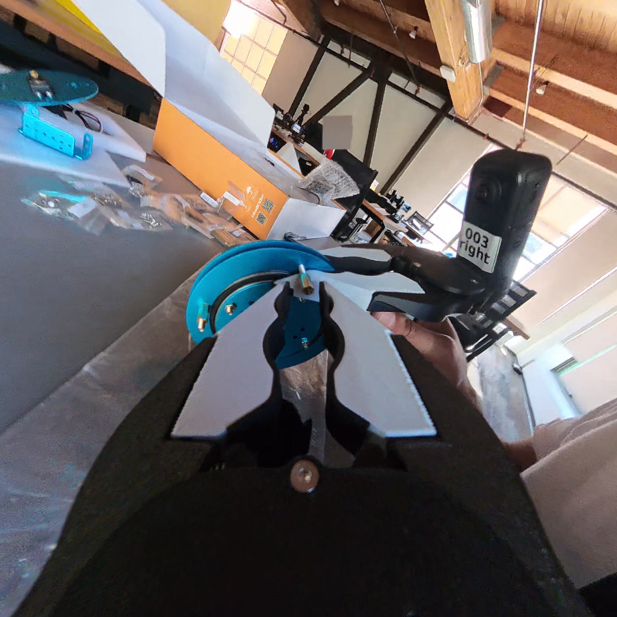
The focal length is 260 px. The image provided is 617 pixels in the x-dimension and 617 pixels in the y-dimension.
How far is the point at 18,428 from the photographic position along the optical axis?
12.4cm

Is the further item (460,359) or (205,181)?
(205,181)

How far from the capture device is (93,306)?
190 mm

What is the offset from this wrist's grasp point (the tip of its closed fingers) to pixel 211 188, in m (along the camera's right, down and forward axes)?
(-0.168, -0.194, 0.295)

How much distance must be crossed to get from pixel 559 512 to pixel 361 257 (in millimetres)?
229

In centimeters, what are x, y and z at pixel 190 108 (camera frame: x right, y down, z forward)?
(-22.6, -38.3, 49.5)

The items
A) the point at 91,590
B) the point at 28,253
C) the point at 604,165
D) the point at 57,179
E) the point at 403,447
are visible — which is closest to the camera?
the point at 91,590

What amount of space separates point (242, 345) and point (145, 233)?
0.267m

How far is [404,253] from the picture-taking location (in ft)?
0.718

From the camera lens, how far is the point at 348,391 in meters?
0.074

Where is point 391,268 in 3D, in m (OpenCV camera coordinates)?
(0.071, -0.034, 0.220)

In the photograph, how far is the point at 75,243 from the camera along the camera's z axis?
22.3 centimetres

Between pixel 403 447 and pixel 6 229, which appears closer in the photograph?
pixel 403 447

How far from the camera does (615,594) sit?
5.43 inches

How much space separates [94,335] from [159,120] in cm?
45.6

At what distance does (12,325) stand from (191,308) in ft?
0.325

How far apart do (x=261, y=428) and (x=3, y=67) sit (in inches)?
25.32

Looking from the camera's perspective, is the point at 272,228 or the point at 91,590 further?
the point at 272,228

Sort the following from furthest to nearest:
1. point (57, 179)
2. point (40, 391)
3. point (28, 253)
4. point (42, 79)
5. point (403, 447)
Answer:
point (42, 79)
point (57, 179)
point (28, 253)
point (40, 391)
point (403, 447)

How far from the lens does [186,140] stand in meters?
0.440

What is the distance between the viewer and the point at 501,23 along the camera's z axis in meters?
3.451

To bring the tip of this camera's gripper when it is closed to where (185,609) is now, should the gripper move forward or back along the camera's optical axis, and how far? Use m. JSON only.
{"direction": "back", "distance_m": 0.116}

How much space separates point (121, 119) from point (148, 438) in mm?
672

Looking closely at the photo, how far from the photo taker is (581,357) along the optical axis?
346.8cm

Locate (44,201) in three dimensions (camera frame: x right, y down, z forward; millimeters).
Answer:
(-239, -97, 234)

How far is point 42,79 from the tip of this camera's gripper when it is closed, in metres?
0.455

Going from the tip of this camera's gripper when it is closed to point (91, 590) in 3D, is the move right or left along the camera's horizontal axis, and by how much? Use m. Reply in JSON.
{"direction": "left", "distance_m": 0.032}
